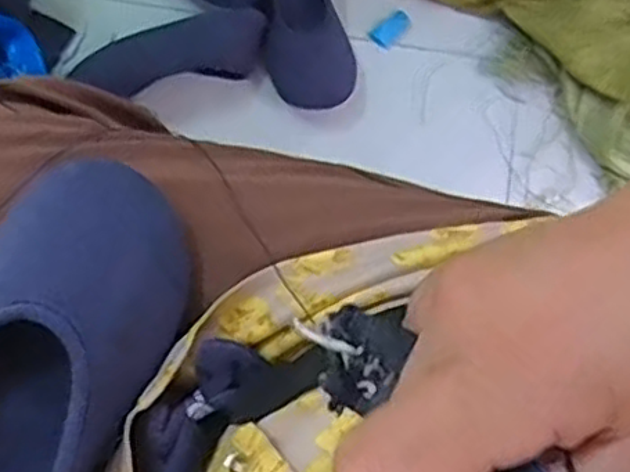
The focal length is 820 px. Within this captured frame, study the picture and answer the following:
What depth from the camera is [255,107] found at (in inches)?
36.58

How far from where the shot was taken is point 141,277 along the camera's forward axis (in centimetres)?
36.1

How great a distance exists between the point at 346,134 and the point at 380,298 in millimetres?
593

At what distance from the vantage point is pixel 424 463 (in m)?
0.170

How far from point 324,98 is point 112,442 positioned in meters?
0.606

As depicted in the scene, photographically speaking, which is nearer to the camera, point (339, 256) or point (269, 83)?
point (339, 256)

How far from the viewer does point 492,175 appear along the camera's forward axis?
941 mm

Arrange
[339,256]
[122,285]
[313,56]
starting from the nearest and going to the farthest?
[122,285] → [339,256] → [313,56]

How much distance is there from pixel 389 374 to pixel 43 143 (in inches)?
11.08

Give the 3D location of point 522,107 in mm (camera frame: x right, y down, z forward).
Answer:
(242, -151, 956)

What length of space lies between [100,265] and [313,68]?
592mm

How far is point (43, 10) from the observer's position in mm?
964

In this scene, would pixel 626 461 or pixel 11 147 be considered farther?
pixel 11 147

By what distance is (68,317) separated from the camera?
1.120ft

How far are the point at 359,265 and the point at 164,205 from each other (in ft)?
0.316

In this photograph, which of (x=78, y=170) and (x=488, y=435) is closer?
(x=488, y=435)

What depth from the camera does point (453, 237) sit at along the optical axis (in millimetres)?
380

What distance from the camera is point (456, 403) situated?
171mm

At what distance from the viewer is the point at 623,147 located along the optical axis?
92.9 cm

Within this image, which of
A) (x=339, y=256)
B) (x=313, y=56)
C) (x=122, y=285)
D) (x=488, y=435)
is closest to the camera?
(x=488, y=435)

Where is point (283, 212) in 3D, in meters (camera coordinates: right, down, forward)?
(-0.016, -0.012, 0.406)

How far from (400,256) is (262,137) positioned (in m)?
0.561

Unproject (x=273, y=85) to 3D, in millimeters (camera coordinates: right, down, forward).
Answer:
(-48, -173, 930)
